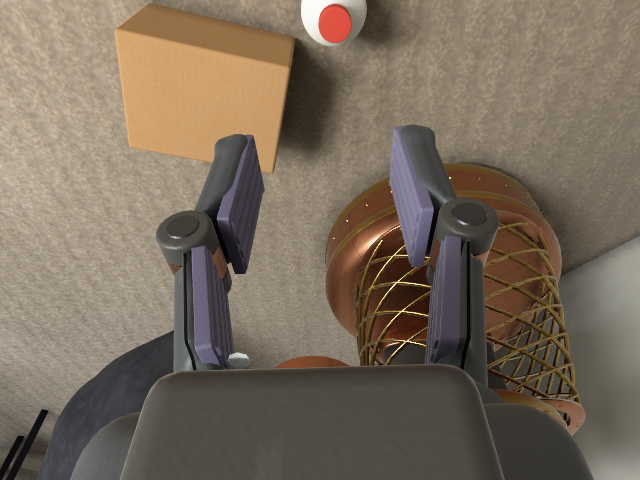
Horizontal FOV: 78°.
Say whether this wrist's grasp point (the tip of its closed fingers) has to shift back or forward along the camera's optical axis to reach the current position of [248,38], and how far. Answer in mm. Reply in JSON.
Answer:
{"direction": "forward", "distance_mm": 522}

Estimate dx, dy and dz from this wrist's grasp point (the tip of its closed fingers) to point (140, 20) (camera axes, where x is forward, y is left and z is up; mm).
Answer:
(475, 280, 321)

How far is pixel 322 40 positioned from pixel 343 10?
0.08m

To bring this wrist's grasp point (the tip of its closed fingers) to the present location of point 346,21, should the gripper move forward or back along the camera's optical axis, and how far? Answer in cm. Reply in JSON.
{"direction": "forward", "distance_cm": 40.5}

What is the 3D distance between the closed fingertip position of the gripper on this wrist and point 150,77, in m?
0.59

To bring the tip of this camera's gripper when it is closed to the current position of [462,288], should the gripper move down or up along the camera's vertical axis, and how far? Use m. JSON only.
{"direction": "down", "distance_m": 0.031}

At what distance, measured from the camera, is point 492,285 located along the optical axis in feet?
2.93

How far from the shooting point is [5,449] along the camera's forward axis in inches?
84.19

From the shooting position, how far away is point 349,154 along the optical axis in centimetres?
88.9

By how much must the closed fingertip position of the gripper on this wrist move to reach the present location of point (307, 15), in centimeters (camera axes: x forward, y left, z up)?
(44.9, 2.0, 31.4)

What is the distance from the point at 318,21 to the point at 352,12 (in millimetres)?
57

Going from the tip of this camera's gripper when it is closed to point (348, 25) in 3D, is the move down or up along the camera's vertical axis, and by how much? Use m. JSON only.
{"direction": "up", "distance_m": 0.277}

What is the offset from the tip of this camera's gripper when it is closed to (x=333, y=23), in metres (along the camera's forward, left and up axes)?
(0.407, -0.017, 0.278)

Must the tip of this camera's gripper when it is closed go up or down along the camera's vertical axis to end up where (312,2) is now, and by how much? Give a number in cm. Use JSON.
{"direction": "up", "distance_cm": 32.4}

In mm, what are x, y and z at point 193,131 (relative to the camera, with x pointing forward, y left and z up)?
(676, 218, 187)

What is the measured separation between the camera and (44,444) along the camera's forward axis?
2.12 metres

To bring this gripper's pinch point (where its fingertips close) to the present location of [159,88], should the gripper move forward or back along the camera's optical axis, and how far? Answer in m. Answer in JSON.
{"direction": "forward", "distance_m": 0.490}

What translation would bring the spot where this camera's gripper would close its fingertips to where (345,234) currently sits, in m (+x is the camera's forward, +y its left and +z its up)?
(0.767, -0.057, -0.008)

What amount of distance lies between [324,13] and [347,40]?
0.09 m

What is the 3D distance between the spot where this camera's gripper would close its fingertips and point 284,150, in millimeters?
773
